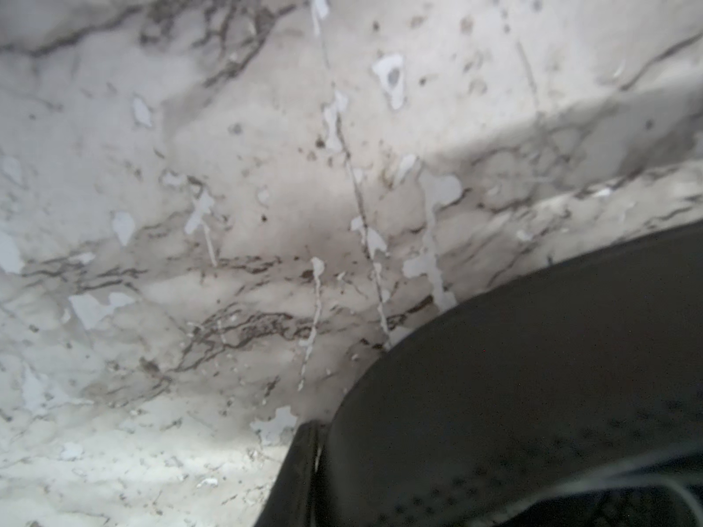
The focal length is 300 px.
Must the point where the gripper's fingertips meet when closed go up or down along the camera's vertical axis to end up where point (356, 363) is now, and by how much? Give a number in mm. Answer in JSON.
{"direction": "up", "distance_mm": 24}

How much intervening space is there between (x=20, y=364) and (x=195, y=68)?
9.4 centimetres

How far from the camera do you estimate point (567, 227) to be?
0.257 ft

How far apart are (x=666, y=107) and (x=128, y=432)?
6.56 inches

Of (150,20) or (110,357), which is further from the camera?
(110,357)

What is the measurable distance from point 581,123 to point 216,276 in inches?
3.69

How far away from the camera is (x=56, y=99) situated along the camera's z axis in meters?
0.061

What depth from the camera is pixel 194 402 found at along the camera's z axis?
0.088 m

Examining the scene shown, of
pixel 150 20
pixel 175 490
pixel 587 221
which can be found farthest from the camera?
pixel 175 490

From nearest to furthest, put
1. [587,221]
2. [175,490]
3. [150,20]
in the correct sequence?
1. [150,20]
2. [587,221]
3. [175,490]

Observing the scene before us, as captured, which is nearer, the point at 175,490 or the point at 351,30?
the point at 351,30

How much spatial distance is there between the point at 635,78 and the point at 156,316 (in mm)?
126

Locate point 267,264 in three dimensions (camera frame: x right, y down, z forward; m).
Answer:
(-0.022, 0.000, 0.076)

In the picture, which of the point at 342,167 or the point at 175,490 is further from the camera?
the point at 175,490

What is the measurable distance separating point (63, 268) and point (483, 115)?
0.109 meters

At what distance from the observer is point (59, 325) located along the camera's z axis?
0.077 metres

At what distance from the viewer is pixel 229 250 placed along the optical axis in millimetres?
74

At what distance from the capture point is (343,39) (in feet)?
0.203

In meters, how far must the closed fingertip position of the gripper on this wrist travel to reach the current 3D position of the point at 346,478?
0.033

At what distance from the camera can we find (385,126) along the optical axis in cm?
6.8

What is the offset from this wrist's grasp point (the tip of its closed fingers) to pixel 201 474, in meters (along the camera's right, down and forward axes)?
(-0.047, 0.017, 0.004)

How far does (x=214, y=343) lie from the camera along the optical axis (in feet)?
0.270

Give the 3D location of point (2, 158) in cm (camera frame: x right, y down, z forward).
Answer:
(-8.0, -2.3, 6.3)

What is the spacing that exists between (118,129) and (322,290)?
59mm

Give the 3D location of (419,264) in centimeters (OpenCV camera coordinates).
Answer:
(1.8, 0.0, 7.9)

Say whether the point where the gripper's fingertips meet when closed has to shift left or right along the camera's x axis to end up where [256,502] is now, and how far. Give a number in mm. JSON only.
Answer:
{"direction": "left", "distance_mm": 29}

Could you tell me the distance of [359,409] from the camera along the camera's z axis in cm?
7.2
